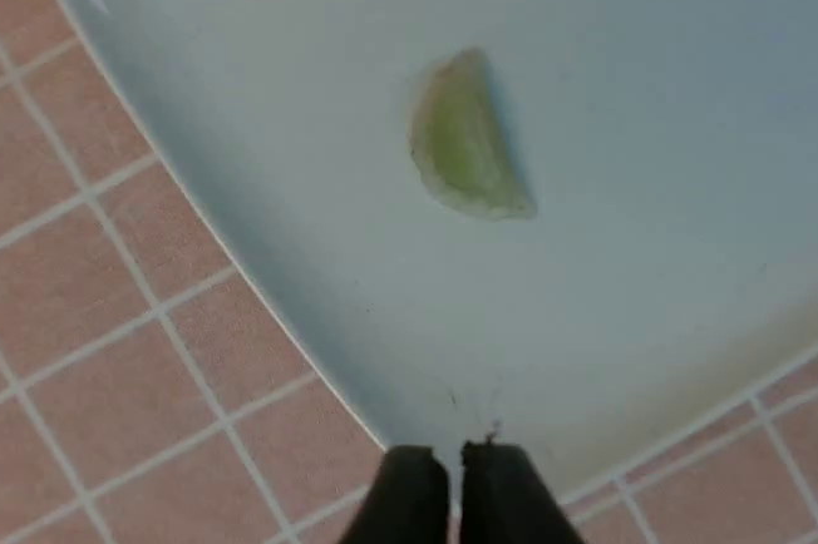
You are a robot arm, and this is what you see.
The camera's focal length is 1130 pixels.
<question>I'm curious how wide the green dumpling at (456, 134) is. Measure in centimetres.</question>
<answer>~2.6 cm</answer>
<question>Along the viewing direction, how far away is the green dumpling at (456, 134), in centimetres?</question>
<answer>~32.0 cm</answer>
